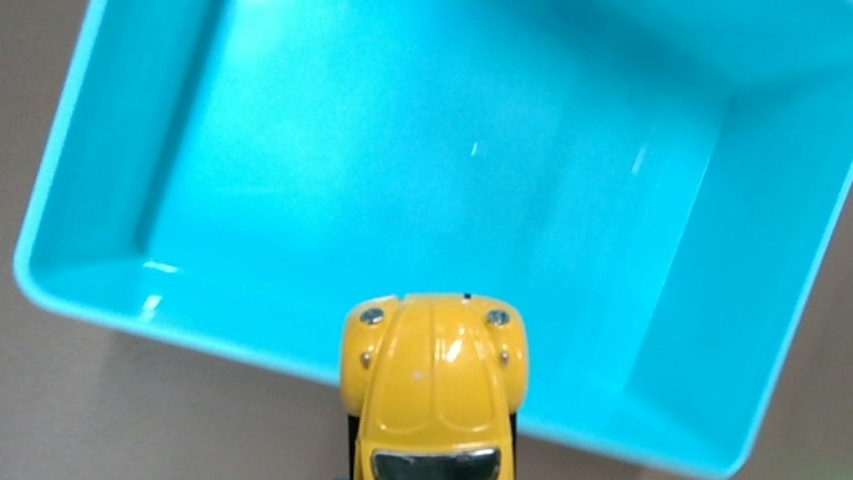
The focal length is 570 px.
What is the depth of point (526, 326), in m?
0.362
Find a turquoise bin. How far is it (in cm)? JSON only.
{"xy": [223, 340], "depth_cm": 21.0}
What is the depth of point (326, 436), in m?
0.327
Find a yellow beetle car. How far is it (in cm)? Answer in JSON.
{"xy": [435, 467], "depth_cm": 12.9}
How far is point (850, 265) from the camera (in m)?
0.433
